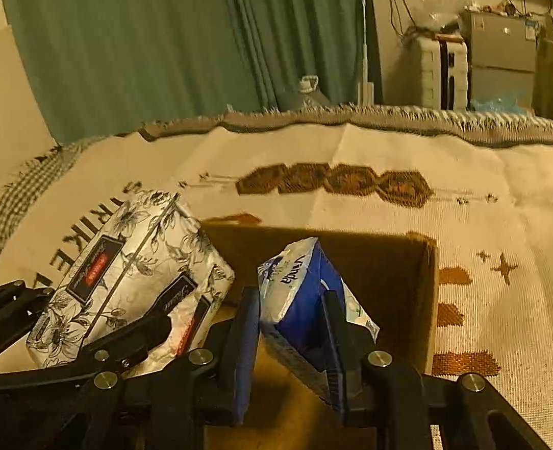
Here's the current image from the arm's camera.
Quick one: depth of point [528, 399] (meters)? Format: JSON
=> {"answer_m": 0.149}
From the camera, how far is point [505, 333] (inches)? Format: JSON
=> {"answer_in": 7.8}
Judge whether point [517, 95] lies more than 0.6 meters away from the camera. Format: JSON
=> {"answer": true}
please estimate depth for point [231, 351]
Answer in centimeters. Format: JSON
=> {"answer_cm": 8.2}
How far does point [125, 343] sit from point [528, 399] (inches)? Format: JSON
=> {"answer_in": 10.4}
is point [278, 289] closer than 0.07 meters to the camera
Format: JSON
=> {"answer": false}
